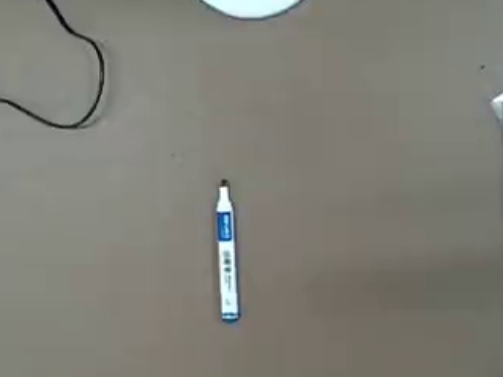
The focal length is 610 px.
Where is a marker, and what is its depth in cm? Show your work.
Pixel: (224, 209)
Endpoints: (222, 180), (230, 322)
Apparent size = sqrt((230 - 222)**2 + (322 - 180)**2) = 142 px
Real size ~ 13.6 cm
Depth = focal length * real size / apparent size = 610 * 13.6 / 142 = 58.4 cm
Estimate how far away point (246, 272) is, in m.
0.595
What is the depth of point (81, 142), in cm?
59.2
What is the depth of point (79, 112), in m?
0.589
